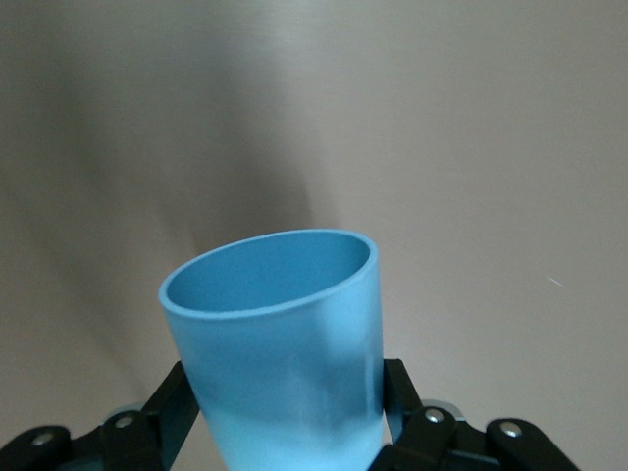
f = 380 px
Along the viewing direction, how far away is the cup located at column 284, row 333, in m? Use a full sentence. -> The estimated depth of the cup located at column 284, row 333 from the camera is 0.110 m.
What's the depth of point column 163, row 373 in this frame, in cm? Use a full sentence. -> Along the camera's viewing axis, point column 163, row 373 is 23.0 cm out.
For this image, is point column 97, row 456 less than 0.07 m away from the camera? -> no
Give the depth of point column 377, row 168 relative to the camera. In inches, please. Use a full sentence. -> In camera coordinates, point column 377, row 168 has a depth of 9.2 in.
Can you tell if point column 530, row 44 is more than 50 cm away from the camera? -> no
